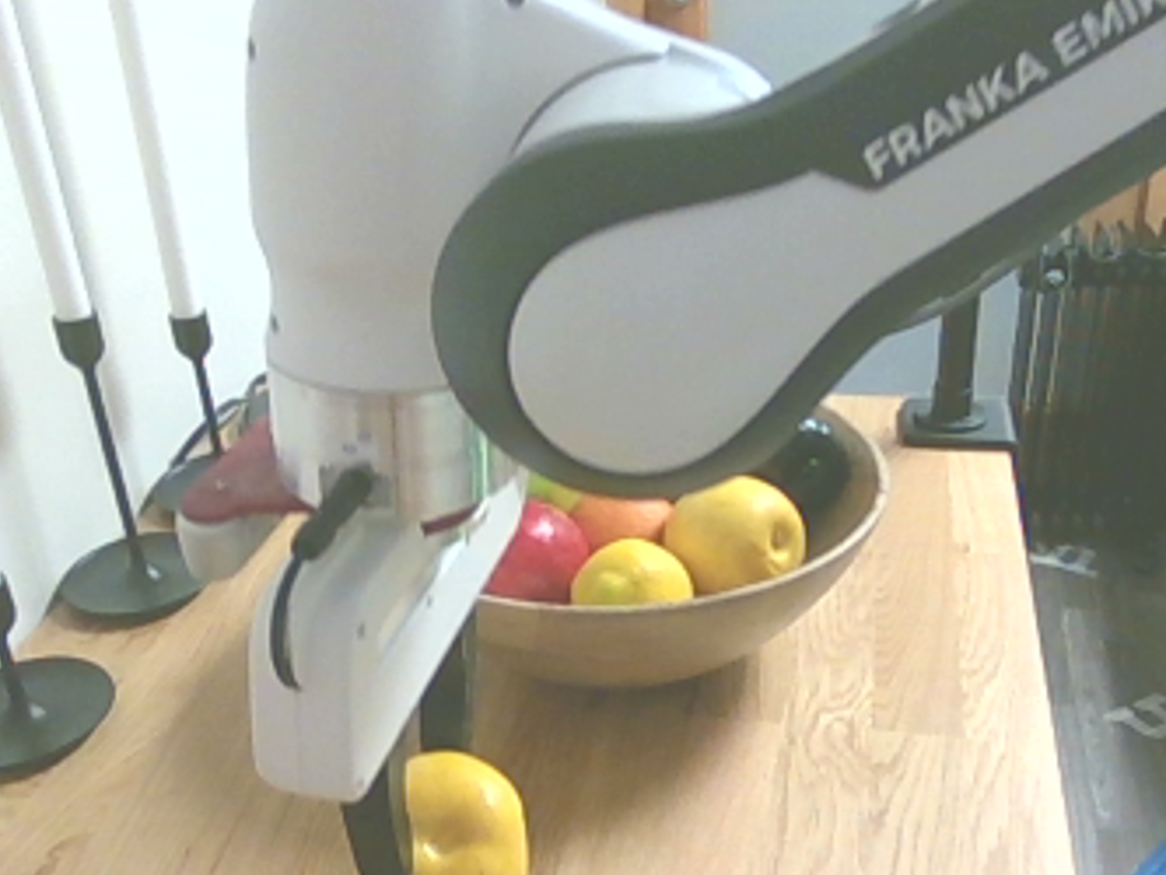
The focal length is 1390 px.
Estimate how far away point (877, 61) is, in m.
0.31
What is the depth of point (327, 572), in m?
0.43
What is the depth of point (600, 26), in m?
0.41
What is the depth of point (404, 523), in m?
0.46
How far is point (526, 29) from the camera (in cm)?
40.3
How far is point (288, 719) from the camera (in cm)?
43.6
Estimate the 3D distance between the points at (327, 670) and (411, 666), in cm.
6.2
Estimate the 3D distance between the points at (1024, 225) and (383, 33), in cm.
18.2
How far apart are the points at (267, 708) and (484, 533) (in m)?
0.14
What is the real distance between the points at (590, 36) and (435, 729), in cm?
30.4
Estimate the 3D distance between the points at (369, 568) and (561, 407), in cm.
12.5
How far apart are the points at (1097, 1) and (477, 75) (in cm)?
17.3
